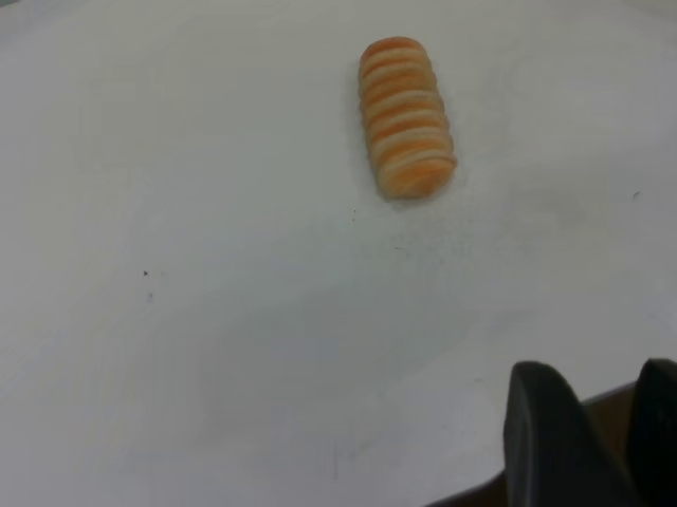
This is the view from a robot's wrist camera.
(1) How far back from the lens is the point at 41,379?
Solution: about 0.471 m
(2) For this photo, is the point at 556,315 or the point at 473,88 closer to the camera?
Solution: the point at 556,315
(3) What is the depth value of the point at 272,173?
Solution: about 0.530 m
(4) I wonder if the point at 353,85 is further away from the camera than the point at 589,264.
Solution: yes
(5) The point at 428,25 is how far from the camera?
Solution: about 0.583 m
